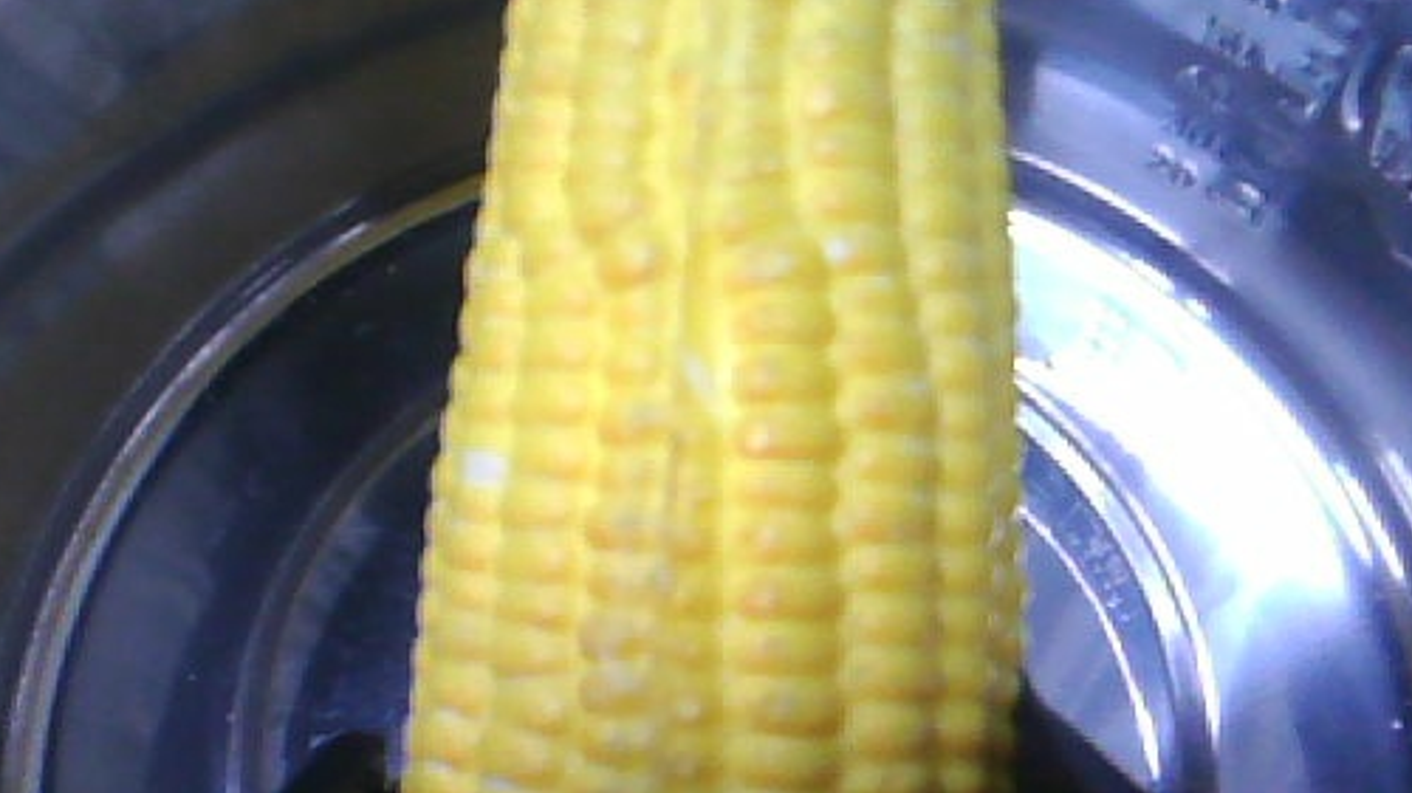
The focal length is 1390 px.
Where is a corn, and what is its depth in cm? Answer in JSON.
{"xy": [721, 452], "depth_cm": 9.1}
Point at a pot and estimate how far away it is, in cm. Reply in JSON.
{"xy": [117, 368], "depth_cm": 18.6}
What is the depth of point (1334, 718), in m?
0.174
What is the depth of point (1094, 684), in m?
0.188
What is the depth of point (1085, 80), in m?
0.183
